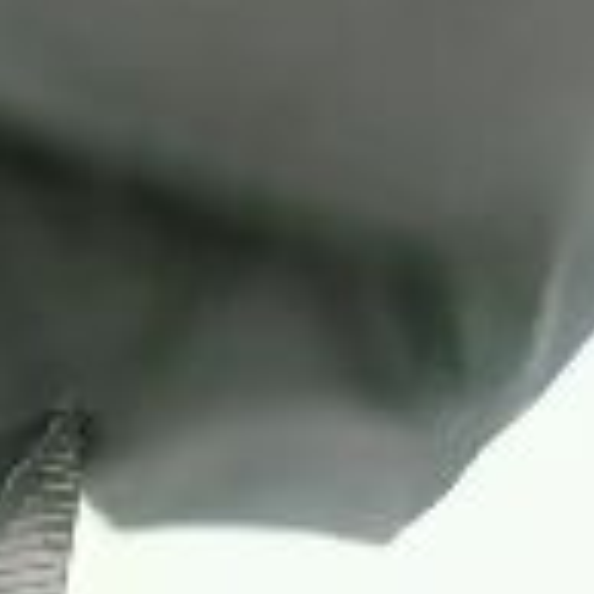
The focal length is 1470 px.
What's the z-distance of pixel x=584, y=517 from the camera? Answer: roughly 32.0 centimetres
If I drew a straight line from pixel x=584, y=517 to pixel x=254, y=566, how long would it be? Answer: roughly 8.2 centimetres
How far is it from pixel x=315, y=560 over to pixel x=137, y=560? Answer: roughly 3.9 centimetres
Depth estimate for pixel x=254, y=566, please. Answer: roughly 27.8 centimetres
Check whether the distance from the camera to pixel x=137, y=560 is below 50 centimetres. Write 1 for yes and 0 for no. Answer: 1
